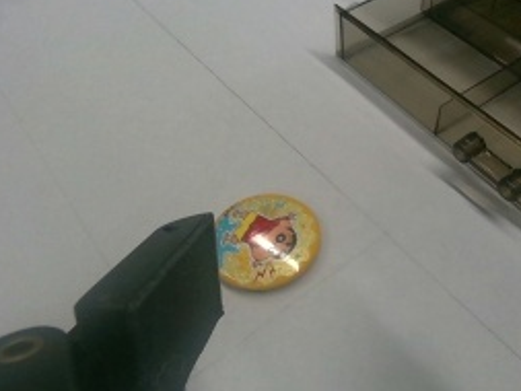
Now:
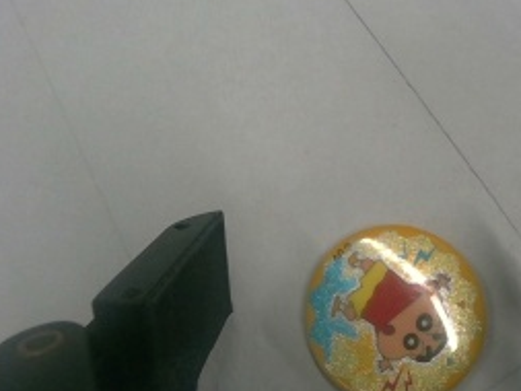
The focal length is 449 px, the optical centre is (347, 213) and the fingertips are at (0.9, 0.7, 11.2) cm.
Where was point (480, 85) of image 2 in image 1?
[313, 121]
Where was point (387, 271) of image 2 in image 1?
[257, 216]
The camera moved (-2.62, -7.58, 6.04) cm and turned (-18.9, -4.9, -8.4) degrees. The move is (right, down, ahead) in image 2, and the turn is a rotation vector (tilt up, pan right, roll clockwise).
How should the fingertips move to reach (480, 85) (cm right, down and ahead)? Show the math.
In image 1: (313, 121)
Lens distortion: small
Corrected for the turn = (313, 121) rotated by (18.9, 4.9, 8.4) degrees = (377, -52)
Disparity in y = -52 - 85 = -137 px
Pixels from centre = -52 - 213 = -265 px
Depth = (focal length * move down - pixels from centre * move ahead) / disparity = (449 * (-7.58) - (-265) * 6.04) / (-137) = (-3403.42 - (-1600.6)) / (-137) = -1802.82 / (-137) = 13.2 cm
Right of the camera = (x - centre x) * depth / focal length = (480 - 347) * 13.2 / 449 = 3.9 cm
Down from the camera = (y - centre y) * depth / focal length = (85 - 213) * 13.2 / 449 = -3.8 cm
Offset = (right, down, depth) - fingertips = (3.9, -3.8, 13.2) - (0.9, 0.7, 11.2) = (3.0, -4.5, 2.0) cm
If I closed now, would that point be between the fingertips? no
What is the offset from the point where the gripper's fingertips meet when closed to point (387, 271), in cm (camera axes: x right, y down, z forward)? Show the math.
In image 1: (257, 216)
Lens distortion: small
Corrected for the turn = (257, 216) rotated by (18.9, 4.9, 8.4) degrees = (304, 53)
Disparity in y = 53 - 271 = -218 px
Pixels from centre = 53 - 213 = -160 px
Depth = (focal length * move down - pixels from centre * move ahead) / disparity = (449 * (-7.58) - (-160) * 6.04) / (-218) = (-3403.42 - (-966.4)) / (-218) = -2437.02 / (-218) = 11.2 cm
Right of the camera = (x - centre x) * depth / focal length = (387 - 347) * 11.2 / 449 = 1.0 cm
Down from the camera = (y - centre y) * depth / focal length = (271 - 213) * 11.2 / 449 = 1.4 cm
Offset = (right, down, depth) - fingertips = (1.0, 1.4, 11.2) - (0.9, 0.7, 11.2) = (0.1, 0.7, 0.0) cm
If I closed now, would that point be between the fingertips? yes
